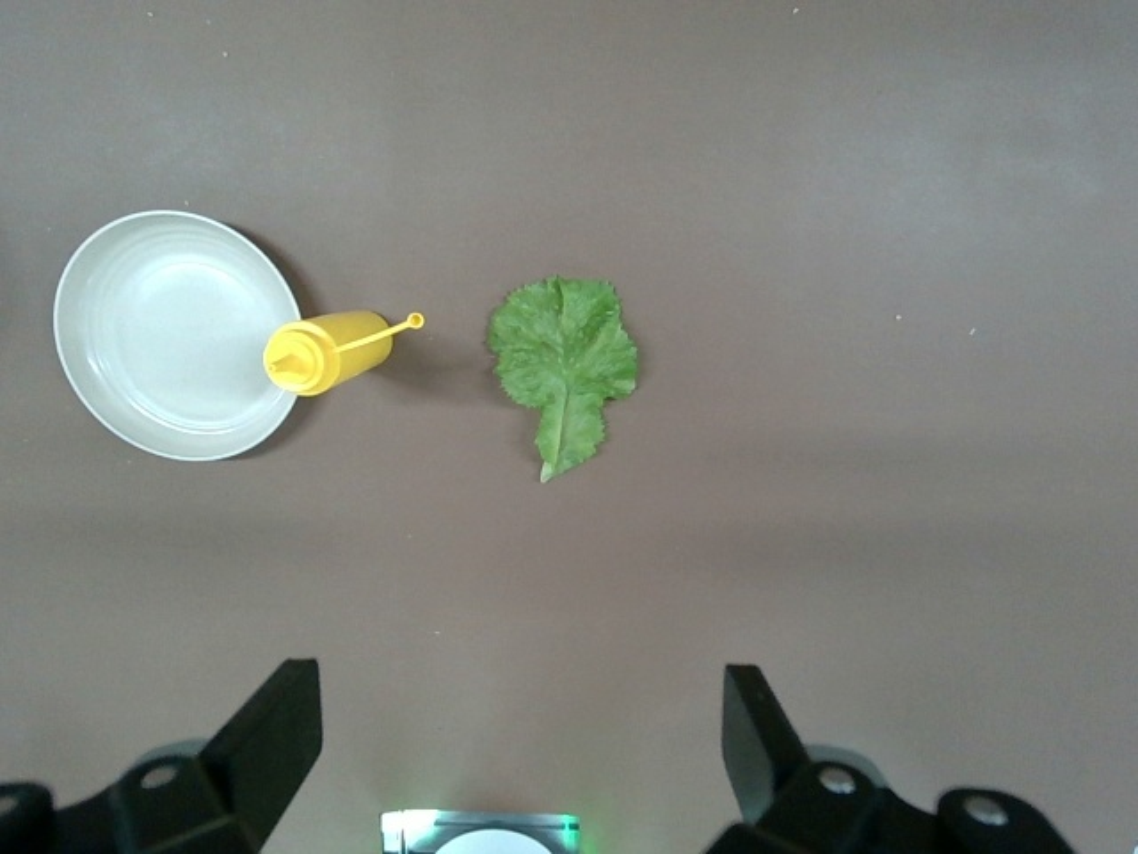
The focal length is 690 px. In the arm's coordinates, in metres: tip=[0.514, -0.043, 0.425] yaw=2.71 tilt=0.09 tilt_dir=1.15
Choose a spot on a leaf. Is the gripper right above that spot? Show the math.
Leaf: pixel (562, 347)
Spot straight below the gripper: (554, 400)
Offset right in the picture ≈ 0.008 m
Offset up in the picture ≈ 0.043 m
Picture right, in the arm's axes = (cos(yaw), sin(yaw)) = (cos(2.71), sin(2.71)) = (-0.908, 0.418)
Picture up, in the arm's axes = (-sin(yaw), cos(yaw)) = (-0.418, -0.908)
Move = offset right × picture right + offset up × picture up = 0.008 × (-0.908, 0.418) + 0.043 × (-0.418, -0.908) = (-0.025, -0.036) m
New position = tip + move = (0.514, -0.043) + (-0.025, -0.036) = (0.489, -0.079) m
Length of the move = √((-0.025)² + (-0.036)²) = 0.044 m
Lined up (within 0.02 m)? 0.044 ≥ 0.02, so no
